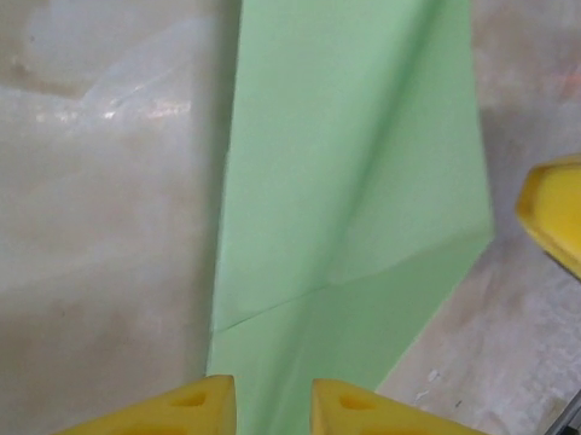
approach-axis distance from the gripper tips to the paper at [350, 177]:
6.4 cm
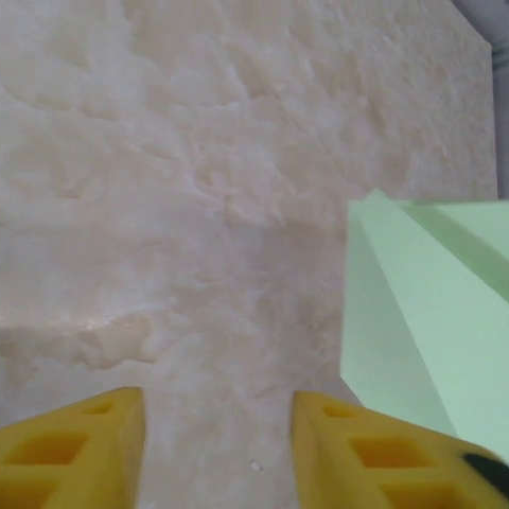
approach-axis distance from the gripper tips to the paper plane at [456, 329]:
7.3 cm
